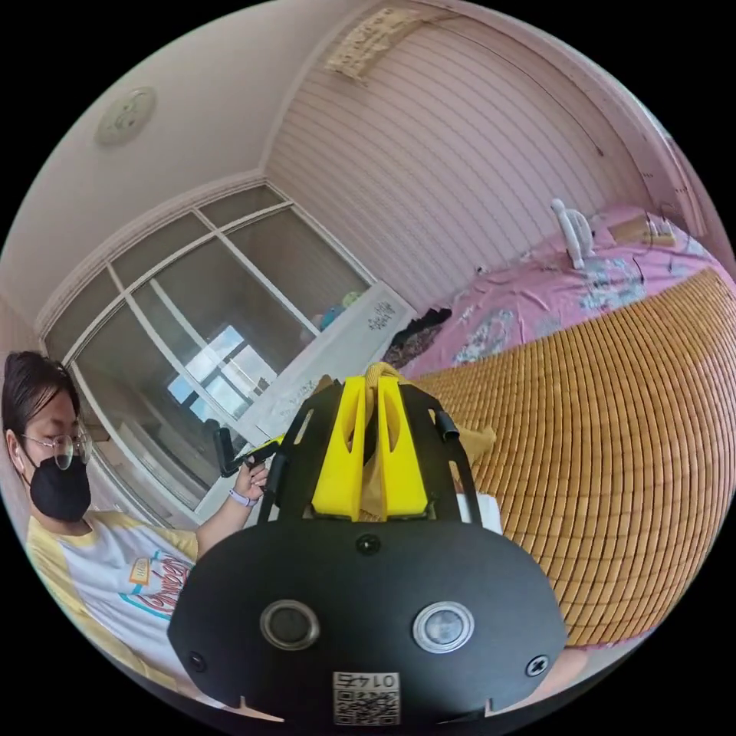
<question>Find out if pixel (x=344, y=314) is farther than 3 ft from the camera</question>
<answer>yes</answer>
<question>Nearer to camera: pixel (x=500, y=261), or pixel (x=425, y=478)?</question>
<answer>pixel (x=425, y=478)</answer>
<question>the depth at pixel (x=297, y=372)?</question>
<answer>5 ft</answer>
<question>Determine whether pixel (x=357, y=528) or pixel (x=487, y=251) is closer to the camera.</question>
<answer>pixel (x=357, y=528)</answer>
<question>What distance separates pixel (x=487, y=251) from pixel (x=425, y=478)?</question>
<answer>6 ft</answer>
